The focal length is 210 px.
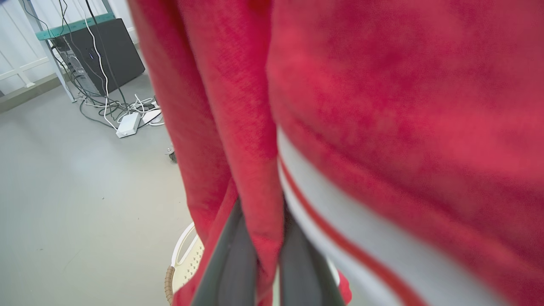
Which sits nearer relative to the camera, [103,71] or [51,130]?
[51,130]

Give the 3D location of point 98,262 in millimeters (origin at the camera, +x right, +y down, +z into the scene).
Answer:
(-501, 325, 585)

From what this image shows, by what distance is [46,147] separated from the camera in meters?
1.124

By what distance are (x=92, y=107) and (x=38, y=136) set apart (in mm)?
359

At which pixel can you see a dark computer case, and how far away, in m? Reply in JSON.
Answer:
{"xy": [102, 55], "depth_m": 1.465}

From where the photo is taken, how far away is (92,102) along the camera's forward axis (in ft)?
4.913

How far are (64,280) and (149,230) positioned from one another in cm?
25.4

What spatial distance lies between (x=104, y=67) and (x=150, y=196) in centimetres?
135.4

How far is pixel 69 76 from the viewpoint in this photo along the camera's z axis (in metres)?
1.453

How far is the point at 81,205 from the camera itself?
76.2 cm

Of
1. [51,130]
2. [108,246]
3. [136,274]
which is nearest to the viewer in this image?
[136,274]

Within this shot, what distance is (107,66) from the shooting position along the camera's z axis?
5.066ft

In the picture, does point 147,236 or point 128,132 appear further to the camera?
point 128,132

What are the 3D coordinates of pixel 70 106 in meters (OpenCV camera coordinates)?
(-1.538, -0.351, 1.540)

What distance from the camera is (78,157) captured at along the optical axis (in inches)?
39.50

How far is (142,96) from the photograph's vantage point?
1.530m

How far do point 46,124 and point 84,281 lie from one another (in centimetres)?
142.6

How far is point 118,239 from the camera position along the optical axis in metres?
0.637
